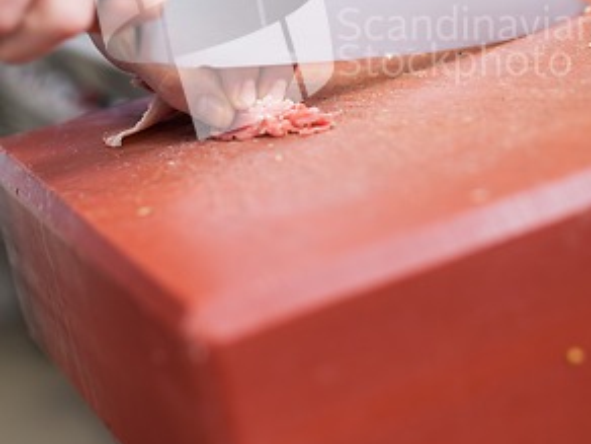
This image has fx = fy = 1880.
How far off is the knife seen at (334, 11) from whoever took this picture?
917 mm.
